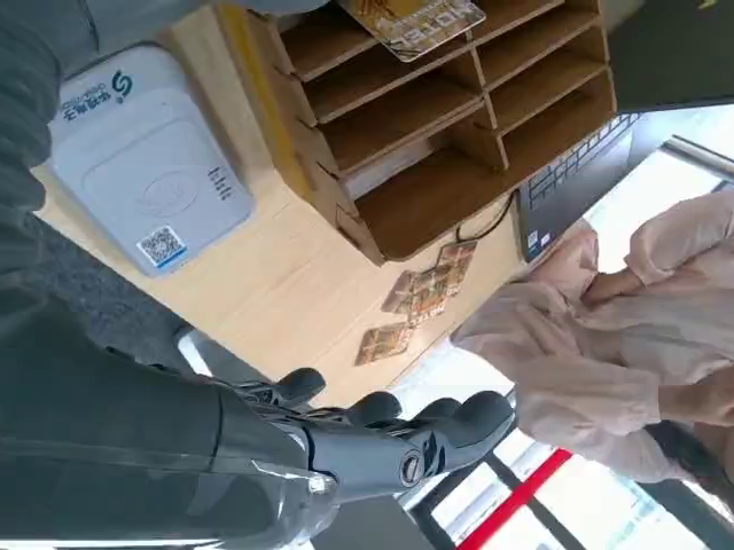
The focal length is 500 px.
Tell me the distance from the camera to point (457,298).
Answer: Its depth is about 62.8cm.
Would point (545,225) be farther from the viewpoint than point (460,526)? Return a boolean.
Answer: False
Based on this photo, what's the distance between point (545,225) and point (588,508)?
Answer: Around 308.1cm, point to point.
